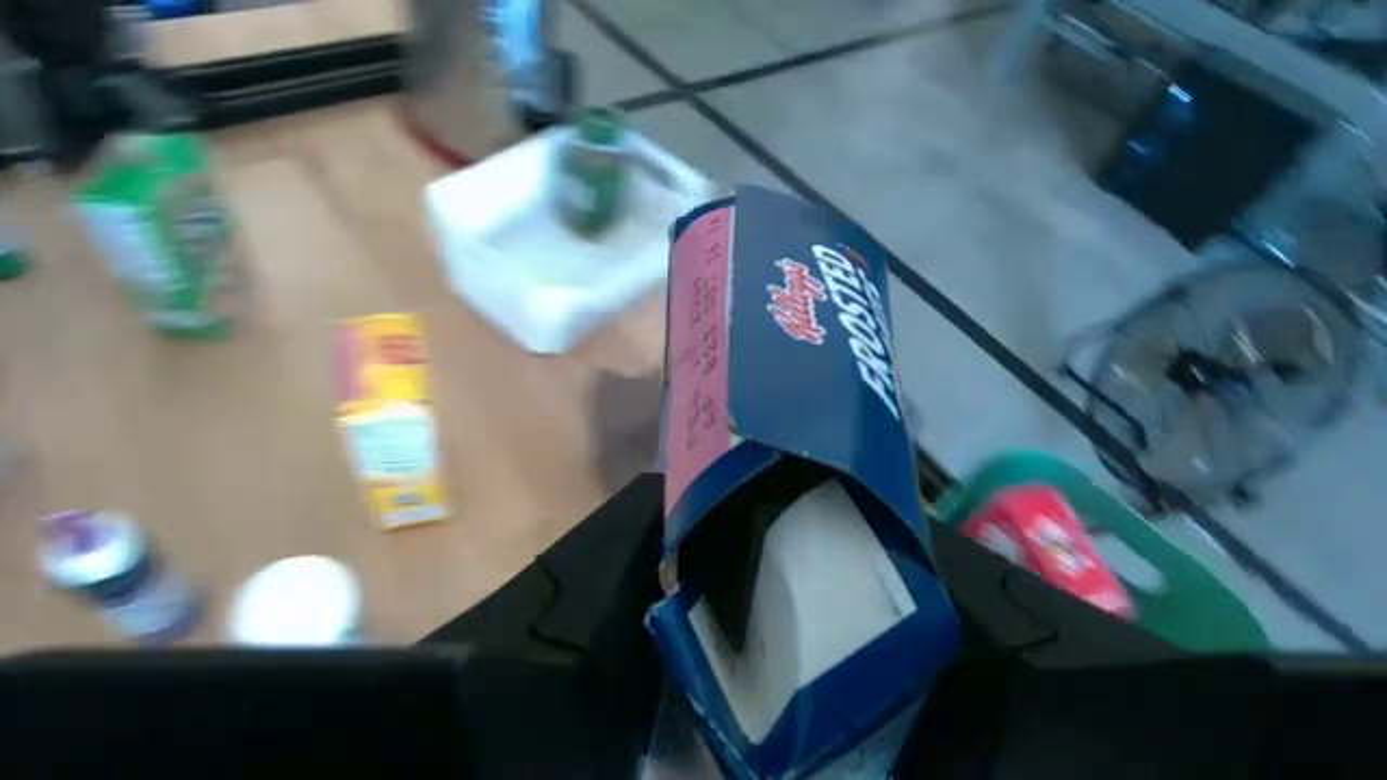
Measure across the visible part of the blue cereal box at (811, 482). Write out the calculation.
Actual size ≈ 2.6 cm
Opposite edges: (666, 482), (915, 482)
Size in pixels = 915 − 666 = 249 px
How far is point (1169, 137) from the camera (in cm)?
237.6
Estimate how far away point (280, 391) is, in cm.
48.3
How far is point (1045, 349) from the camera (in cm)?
195.4
